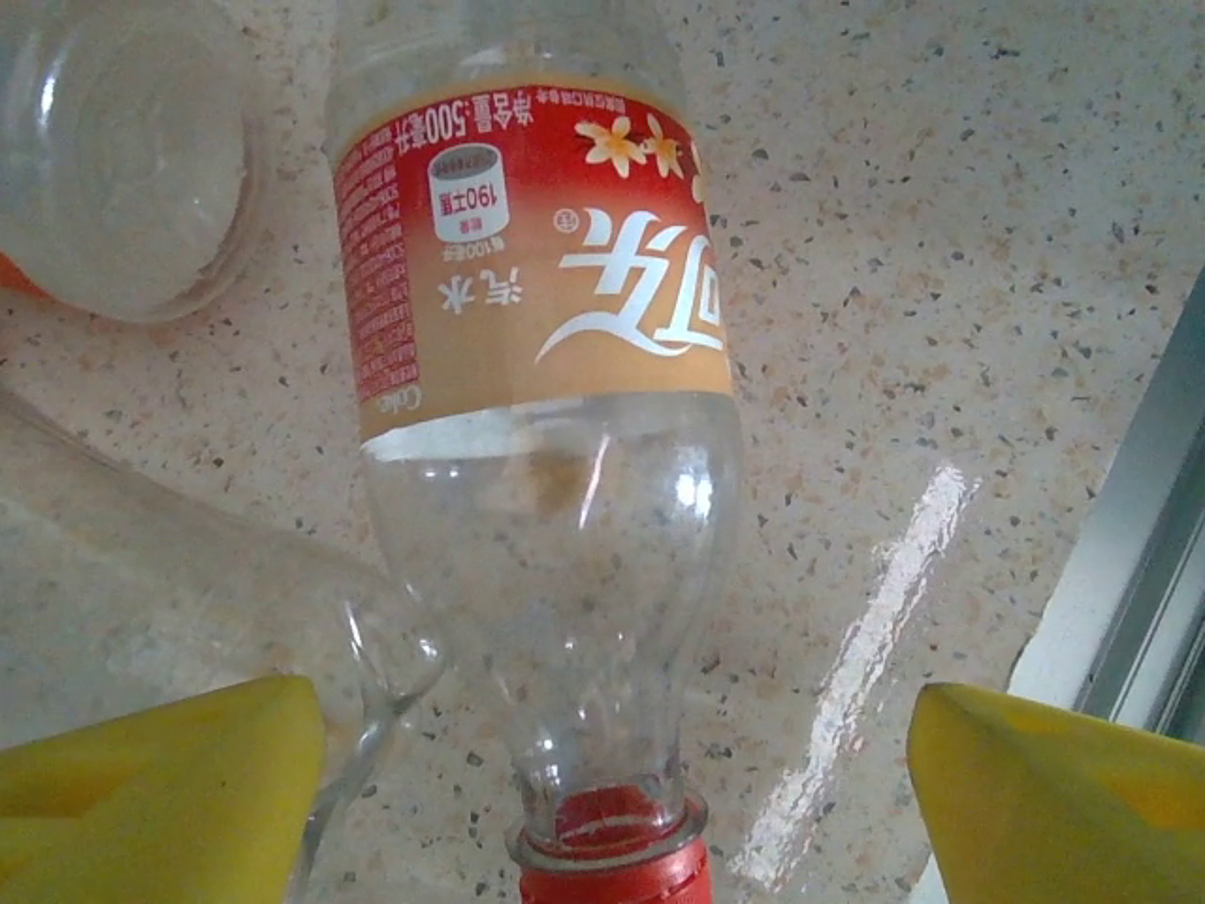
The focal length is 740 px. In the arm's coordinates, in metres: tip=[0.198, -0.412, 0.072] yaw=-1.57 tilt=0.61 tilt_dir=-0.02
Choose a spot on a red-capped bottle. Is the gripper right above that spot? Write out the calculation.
Red-capped bottle: at (537, 377)
Going straight down, the gripper lands at: (611, 704)
Gap right in the picture ≈ -0.009 m
Gap up in the picture ≈ 0.044 m
Picture right, in the arm's axes = (cos(yaw), sin(yaw)) = (cos(-1.57), sin(-1.57)) = (0.001, -1.000)
Picture up, in the arm's axes = (-sin(yaw), cos(yaw)) = (1.000, 0.001)
Move = gap right × picture right + gap up × picture up = -0.009 × (0.001, -1.000) + 0.044 × (1.000, 0.001) = (0.044, 0.009) m
Goal = tip + move = (0.198, -0.412) + (0.044, 0.009) = (0.242, -0.403) m
Length of the move = √(0.044² + 0.009²) = 0.045 m
Lined up (within 0.02 m)? 0.045 ≥ 0.02, so no
